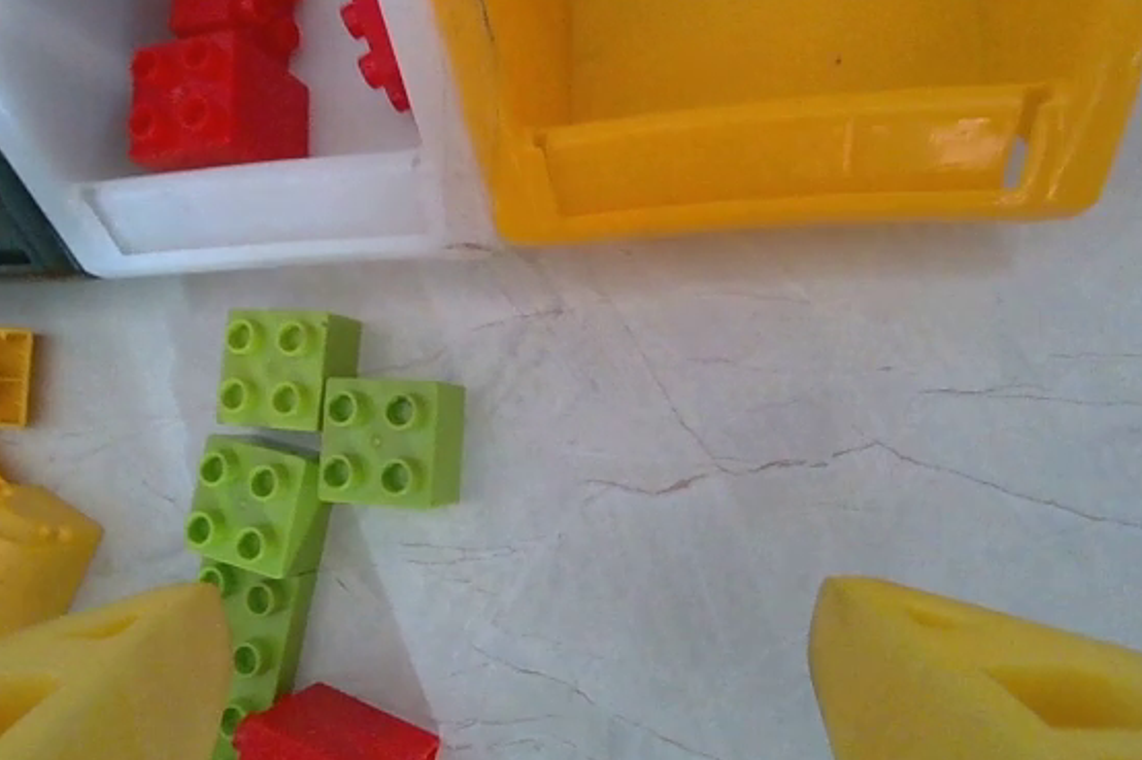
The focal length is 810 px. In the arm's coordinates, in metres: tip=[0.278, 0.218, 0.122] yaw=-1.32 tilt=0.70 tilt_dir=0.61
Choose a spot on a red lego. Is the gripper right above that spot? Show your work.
Red lego: at (217, 104)
Where the gripper would land: (647, 541)
Error right in the picture ≈ -0.098 m
Error up in the picture ≈ 0.110 m
Picture right, in the arm's axes = (cos(yaw), sin(yaw)) = (cos(-1.32), sin(-1.32)) = (0.248, -0.969)
Picture up, in the arm's axes = (-sin(yaw), cos(yaw)) = (0.969, 0.248)
Move = error right × picture right + error up × picture up = -0.098 × (0.248, -0.969) + 0.110 × (0.969, 0.248) = (0.082, 0.122) m
Goal = tip + move = (0.278, 0.218) + (0.082, 0.122) = (0.360, 0.340) m
Length of the move = √(0.082² + 0.122²) = 0.147 m
Lined up (within 0.02 m)? 0.147 ≥ 0.02, so no
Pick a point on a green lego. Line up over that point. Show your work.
Green lego: at (392, 443)
Where the gripper would land: (647, 541)
Error right in the picture ≈ -0.060 m
Error up in the picture ≈ 0.025 m
Picture right, in the arm's axes = (cos(yaw), sin(yaw)) = (cos(-1.32), sin(-1.32)) = (0.248, -0.969)
Picture up, in the arm's axes = (-sin(yaw), cos(yaw)) = (0.969, 0.248)
Move = error right × picture right + error up × picture up = -0.060 × (0.248, -0.969) + 0.025 × (0.969, 0.248) = (0.009, 0.064) m
Goal = tip + move = (0.278, 0.218) + (0.009, 0.064) = (0.287, 0.282) m
Length of the move = √(0.009² + 0.064²) = 0.065 m
Already lined up (within 0.02 m)? 0.065 ≥ 0.02, so no
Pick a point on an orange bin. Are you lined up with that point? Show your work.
Orange bin: at (767, 36)
Where the gripper would land: (647, 541)
Error right in the picture ≈ 0.037 m
Error up in the picture ≈ 0.124 m
Picture right, in the arm's axes = (cos(yaw), sin(yaw)) = (cos(-1.32), sin(-1.32)) = (0.248, -0.969)
Picture up, in the arm's axes = (-sin(yaw), cos(yaw)) = (0.969, 0.248)
Move = error right × picture right + error up × picture up = 0.037 × (0.248, -0.969) + 0.124 × (0.969, 0.248) = (0.129, -0.005) m
Goal = tip + move = (0.278, 0.218) + (0.129, -0.005) = (0.407, 0.213) m
Length of the move = √(0.129² + (-0.005)²) = 0.129 m
Lined up (within 0.02 m)? 0.129 ≥ 0.02, so no
